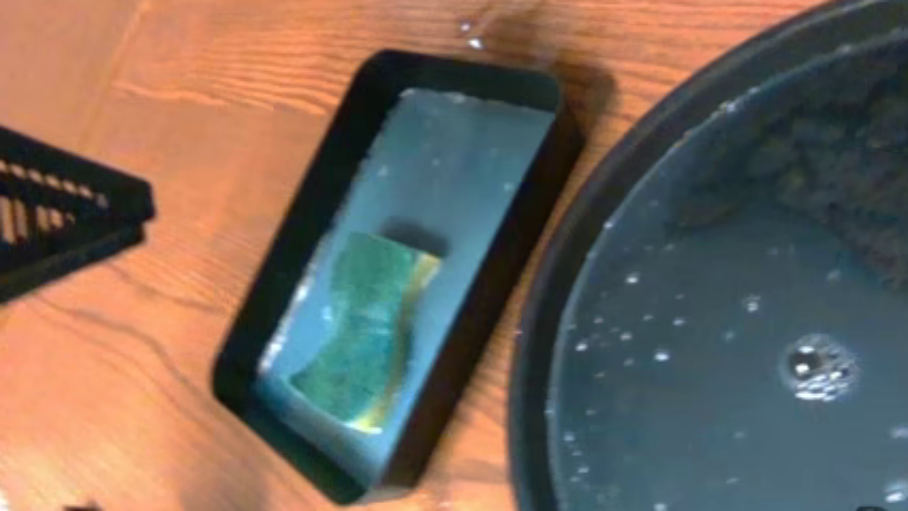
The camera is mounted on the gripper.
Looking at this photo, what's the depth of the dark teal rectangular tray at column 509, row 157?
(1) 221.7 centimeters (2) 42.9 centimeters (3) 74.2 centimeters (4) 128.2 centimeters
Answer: 2
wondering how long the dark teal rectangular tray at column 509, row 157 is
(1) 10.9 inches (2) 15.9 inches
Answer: 1
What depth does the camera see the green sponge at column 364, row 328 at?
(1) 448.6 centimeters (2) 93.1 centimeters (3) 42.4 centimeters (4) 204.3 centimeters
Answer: 3
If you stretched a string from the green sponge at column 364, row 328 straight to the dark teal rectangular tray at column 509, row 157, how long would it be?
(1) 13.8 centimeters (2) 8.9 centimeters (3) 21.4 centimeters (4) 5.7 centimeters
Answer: 1
